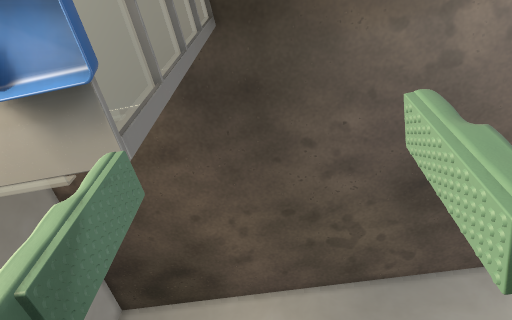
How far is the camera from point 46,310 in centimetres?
9.4

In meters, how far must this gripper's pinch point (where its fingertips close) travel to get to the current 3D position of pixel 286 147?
1.313

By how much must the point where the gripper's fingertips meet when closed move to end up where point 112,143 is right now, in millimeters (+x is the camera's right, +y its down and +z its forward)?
(-177, -16, 318)

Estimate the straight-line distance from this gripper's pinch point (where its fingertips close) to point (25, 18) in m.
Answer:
0.369

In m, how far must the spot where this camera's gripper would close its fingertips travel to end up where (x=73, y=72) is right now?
0.346

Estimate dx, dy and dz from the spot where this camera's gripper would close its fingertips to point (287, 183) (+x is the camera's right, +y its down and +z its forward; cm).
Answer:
(12.4, 9.9, 138.9)

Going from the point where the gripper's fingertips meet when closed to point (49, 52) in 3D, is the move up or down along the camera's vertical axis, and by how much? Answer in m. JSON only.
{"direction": "up", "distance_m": 0.110}

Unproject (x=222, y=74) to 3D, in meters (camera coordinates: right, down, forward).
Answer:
(-0.116, -0.295, 1.319)

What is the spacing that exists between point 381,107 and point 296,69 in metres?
0.337

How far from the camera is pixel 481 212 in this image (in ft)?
0.279

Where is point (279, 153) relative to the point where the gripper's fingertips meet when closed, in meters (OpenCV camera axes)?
(0.088, -0.021, 1.321)

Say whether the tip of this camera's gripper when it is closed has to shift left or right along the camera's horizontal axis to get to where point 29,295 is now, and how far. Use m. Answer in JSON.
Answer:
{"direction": "left", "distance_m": 0.056}

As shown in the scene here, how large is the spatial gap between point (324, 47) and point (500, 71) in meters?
0.599

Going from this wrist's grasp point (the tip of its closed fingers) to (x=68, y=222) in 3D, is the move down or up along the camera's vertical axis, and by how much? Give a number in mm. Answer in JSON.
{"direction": "down", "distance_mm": 23}

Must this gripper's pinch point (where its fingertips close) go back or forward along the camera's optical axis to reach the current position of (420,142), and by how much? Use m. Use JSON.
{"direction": "back", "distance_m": 0.023}

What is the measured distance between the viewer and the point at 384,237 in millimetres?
1659

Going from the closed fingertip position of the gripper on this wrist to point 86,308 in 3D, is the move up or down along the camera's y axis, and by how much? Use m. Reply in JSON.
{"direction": "down", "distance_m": 0.046}

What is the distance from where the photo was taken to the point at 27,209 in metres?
1.435

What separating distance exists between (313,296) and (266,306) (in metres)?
0.225

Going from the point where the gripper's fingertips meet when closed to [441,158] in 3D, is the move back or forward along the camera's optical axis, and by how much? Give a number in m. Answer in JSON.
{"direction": "back", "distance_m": 0.039}
